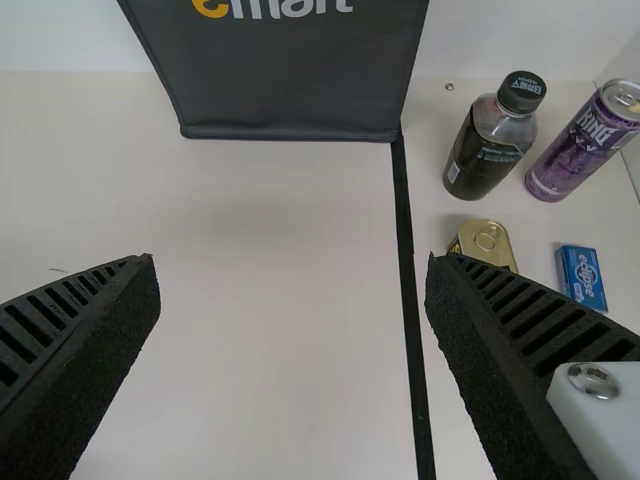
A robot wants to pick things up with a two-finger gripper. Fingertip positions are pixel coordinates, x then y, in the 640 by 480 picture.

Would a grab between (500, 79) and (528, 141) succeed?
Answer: Yes

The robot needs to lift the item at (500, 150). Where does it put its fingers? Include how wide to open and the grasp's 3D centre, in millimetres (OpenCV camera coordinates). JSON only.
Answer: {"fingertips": [[484, 80], [549, 131]], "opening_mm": 85, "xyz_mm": [200, -138, 400]}

